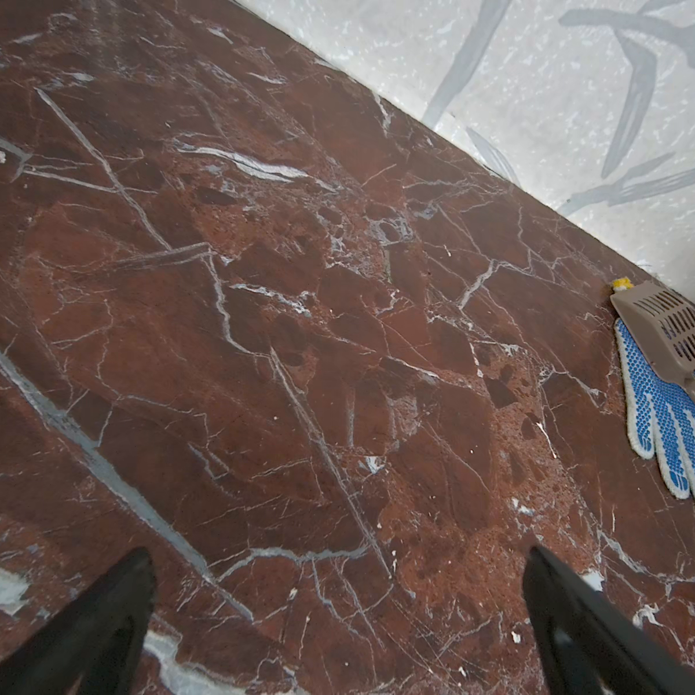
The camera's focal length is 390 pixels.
On which side, left or right, of the fingers is the blue-dotted glove?
A: left
B: right
Answer: B
Still short of the blue-dotted glove after the jaws advance 0.4 m straight ahead?
A: No
B: Yes
Answer: A
